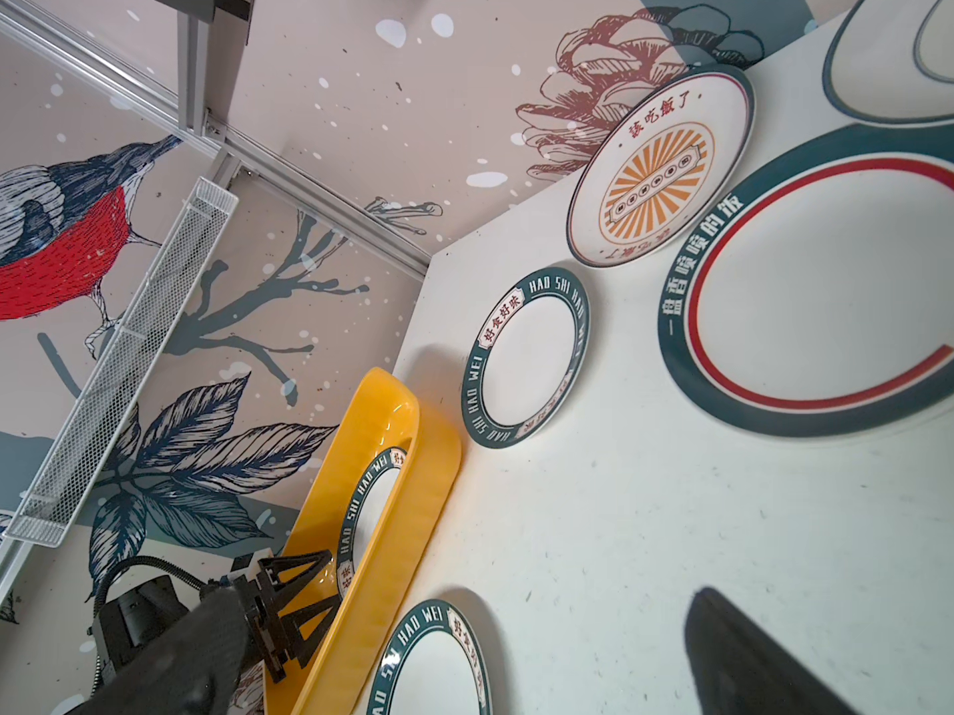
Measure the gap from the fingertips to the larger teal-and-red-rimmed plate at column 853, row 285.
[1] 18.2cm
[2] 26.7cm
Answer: [2] 26.7cm
